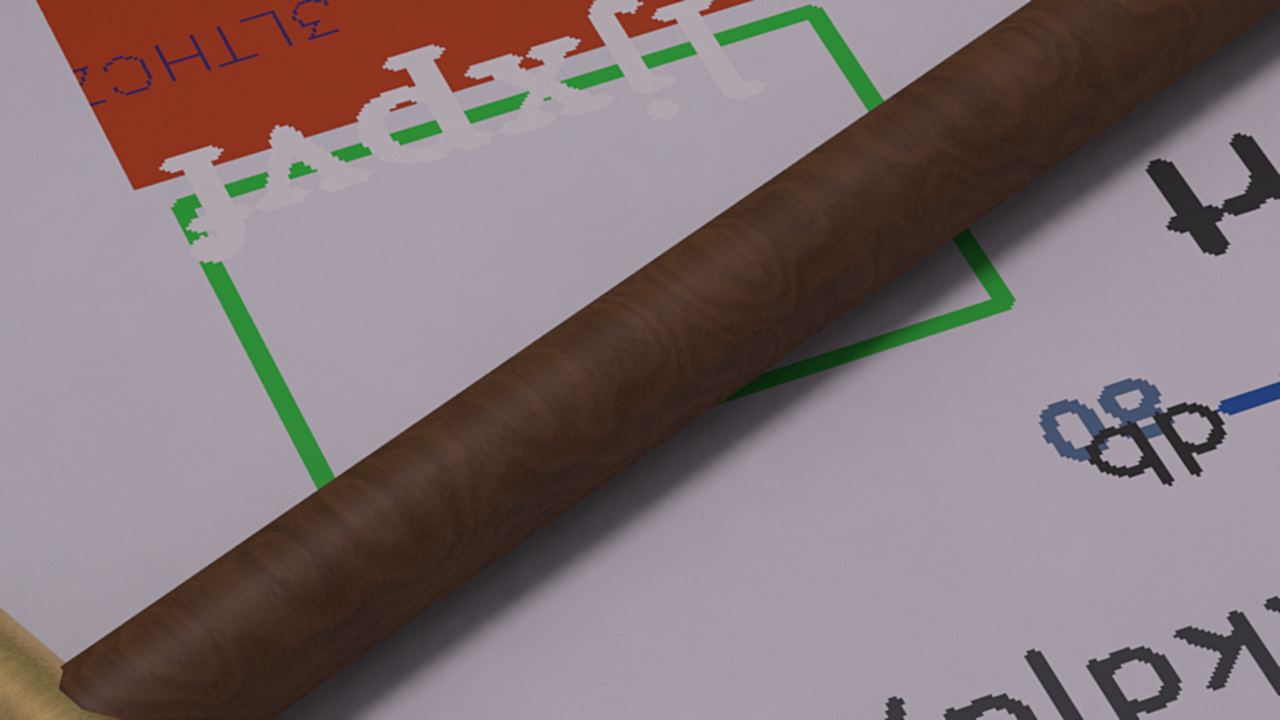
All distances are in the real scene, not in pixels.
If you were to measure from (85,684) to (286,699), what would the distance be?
0.033 metres

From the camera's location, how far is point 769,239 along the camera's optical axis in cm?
89.5

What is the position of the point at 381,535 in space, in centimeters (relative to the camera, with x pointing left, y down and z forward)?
(3.9, 2.6, 85.6)

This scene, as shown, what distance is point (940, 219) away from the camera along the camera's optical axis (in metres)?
0.911

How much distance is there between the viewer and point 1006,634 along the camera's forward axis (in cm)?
86.9

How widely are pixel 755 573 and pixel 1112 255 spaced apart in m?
0.090

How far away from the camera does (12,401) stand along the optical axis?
0.911 metres

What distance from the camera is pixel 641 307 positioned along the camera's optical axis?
0.885 metres

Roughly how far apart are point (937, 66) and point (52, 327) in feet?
0.490

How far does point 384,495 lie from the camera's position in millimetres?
859

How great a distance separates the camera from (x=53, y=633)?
876 millimetres

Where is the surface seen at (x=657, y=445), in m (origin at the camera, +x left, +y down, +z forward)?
(-0.003, 0.013, 0.888)

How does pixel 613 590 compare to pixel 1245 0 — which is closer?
pixel 613 590

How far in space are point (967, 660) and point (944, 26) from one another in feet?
0.467

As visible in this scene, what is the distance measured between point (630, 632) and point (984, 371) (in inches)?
3.06

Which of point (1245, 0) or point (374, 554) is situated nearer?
point (374, 554)

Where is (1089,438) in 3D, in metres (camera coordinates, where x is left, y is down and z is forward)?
(-0.071, 0.012, 0.897)

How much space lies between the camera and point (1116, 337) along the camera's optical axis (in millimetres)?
913

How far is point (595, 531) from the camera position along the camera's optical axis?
0.887 meters

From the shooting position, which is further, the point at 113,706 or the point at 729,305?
the point at 729,305
